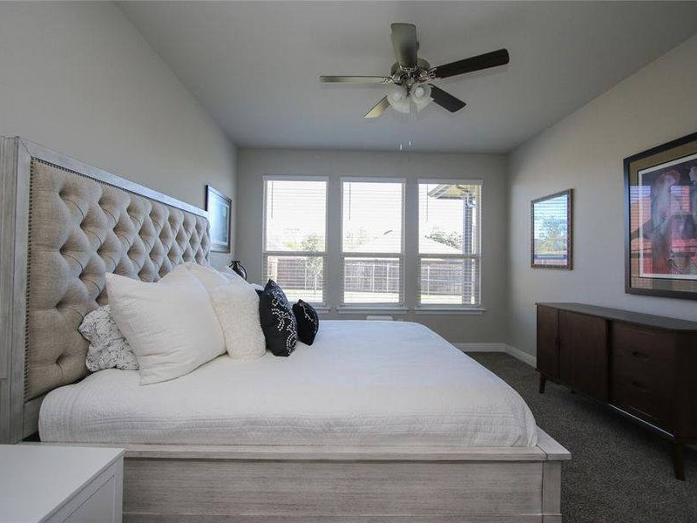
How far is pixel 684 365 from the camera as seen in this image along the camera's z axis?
1.90 m

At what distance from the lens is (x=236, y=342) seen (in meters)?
1.71

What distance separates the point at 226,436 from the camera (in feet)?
4.16

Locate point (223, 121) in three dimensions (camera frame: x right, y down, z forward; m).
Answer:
(-1.37, -1.53, 3.58)

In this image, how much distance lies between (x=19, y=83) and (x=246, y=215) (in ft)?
10.4

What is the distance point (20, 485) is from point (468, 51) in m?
3.13

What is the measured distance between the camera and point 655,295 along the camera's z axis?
8.22ft

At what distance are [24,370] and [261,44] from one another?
2298 mm

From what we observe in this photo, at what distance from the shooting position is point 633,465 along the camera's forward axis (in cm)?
204

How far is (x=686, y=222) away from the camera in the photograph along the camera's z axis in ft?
7.54

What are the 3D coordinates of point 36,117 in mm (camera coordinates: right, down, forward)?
(-1344, -619, 1387)

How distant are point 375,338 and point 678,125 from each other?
2601mm

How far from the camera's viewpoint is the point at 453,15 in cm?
204

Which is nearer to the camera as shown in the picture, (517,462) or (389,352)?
(517,462)

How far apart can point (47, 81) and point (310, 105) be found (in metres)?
2.14

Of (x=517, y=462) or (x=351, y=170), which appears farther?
(x=351, y=170)

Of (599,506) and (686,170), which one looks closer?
(599,506)

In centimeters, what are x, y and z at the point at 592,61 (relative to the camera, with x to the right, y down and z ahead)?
(184, -151, 254)

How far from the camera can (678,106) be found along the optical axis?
2.38 metres

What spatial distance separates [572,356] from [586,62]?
2295mm

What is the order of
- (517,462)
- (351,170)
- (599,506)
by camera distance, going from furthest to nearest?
(351,170) → (599,506) → (517,462)

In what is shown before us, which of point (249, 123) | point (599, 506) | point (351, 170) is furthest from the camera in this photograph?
point (351, 170)

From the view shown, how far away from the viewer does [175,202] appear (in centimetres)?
245
